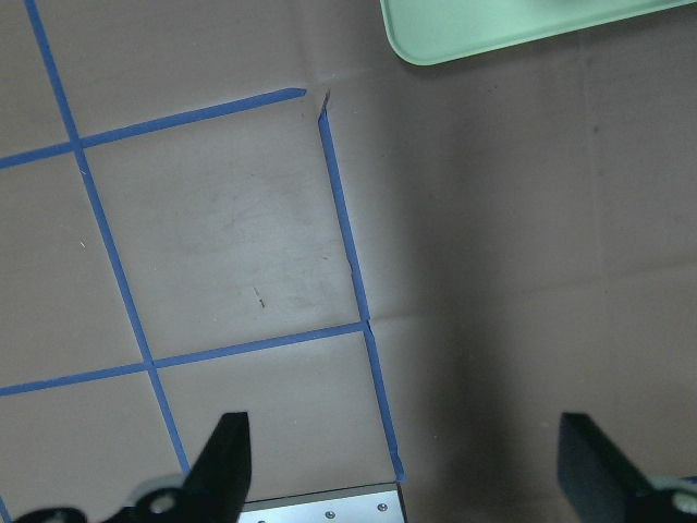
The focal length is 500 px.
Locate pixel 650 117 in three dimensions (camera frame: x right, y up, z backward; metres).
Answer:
(0.272, 0.131, -0.459)

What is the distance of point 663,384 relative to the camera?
1.729ft

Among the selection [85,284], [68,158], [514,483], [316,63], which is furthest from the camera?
[514,483]

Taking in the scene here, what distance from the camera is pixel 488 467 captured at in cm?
56.2

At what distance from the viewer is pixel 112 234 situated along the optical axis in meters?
0.51

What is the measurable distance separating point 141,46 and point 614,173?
1.495ft

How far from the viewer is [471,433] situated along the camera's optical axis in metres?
0.55

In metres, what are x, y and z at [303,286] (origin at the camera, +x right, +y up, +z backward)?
(-0.051, -0.026, -0.515)

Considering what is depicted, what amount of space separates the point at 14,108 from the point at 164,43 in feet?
0.53

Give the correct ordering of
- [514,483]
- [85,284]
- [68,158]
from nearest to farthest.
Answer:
[68,158], [85,284], [514,483]

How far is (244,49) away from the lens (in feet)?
1.50

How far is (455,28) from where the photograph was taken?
445mm

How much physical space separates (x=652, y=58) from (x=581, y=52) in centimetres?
6.4

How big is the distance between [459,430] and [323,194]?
296 mm

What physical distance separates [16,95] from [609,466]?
562 millimetres

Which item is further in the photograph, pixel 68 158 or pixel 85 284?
pixel 85 284

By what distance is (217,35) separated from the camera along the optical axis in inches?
17.96

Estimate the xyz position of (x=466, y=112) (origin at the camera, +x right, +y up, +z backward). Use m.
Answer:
(0.105, 0.136, -0.465)

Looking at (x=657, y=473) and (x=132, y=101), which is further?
(x=657, y=473)

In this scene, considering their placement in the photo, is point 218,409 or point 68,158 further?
point 218,409

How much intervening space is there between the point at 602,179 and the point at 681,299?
15.0cm

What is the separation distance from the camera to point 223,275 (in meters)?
0.52

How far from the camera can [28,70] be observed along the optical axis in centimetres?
47.0
